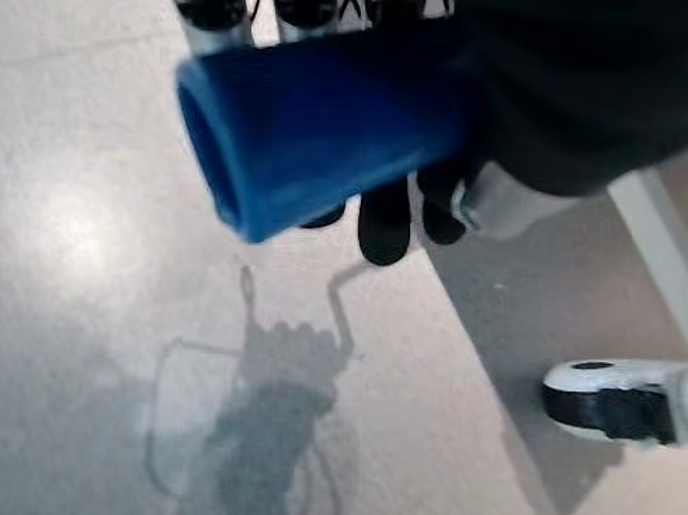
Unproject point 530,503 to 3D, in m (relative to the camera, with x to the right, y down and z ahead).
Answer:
(0.183, 0.242, 0.415)

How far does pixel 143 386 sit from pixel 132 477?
0.210ft

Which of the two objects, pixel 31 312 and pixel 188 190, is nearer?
pixel 31 312

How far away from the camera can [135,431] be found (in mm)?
333

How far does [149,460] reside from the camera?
1.086 feet

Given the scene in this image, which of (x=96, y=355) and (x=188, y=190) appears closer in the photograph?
(x=96, y=355)

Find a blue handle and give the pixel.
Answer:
(320, 132)

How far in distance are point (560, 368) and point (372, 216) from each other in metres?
0.39

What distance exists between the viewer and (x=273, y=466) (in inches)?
13.94

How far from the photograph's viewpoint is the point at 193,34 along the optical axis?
0.10 meters

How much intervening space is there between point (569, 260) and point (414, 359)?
0.25 m

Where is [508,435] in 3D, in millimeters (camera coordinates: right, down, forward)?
(166, 180, 427)

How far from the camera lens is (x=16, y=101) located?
0.37 m

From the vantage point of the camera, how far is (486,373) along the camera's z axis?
1.433 feet

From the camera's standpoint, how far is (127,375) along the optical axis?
0.34 metres

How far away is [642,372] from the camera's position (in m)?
0.38

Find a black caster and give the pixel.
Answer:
[608, 403]

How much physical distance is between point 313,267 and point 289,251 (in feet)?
0.09

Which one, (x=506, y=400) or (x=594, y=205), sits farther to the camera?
(x=594, y=205)
